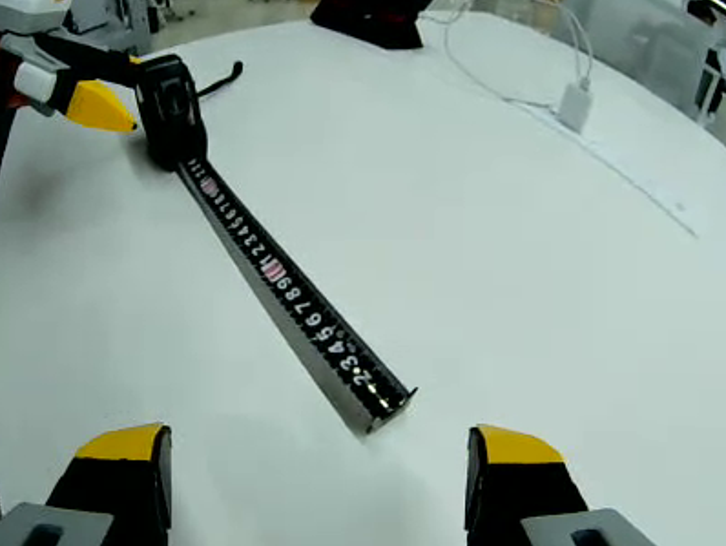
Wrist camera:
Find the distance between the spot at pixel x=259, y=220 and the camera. Approximately 25.2 centimeters.
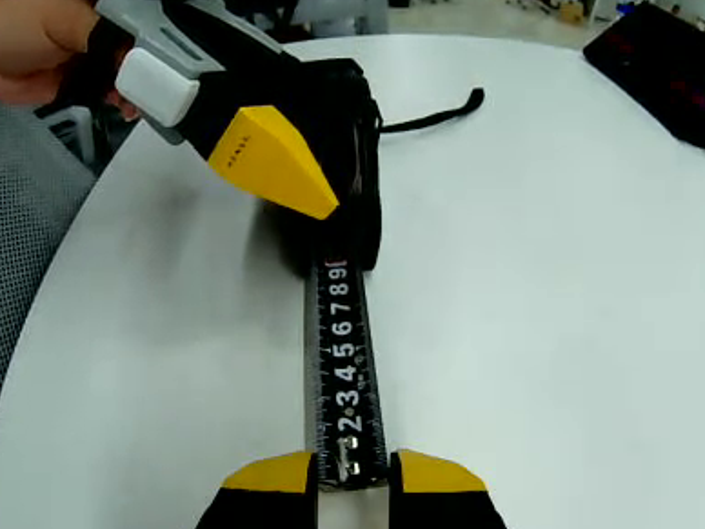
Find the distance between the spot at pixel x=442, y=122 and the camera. Approximately 27.0 centimeters.
